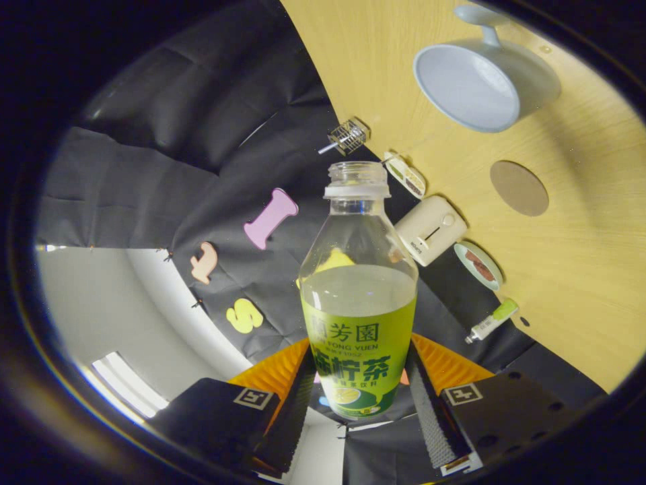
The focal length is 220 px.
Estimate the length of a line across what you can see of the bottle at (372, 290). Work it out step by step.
Real span ≈ 5.2 cm
Opposite edges: (300, 290), (416, 290)
Apparent span = 416 - 300 = 116 px
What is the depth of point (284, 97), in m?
0.730
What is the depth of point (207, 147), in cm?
71.5
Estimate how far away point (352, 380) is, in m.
0.093
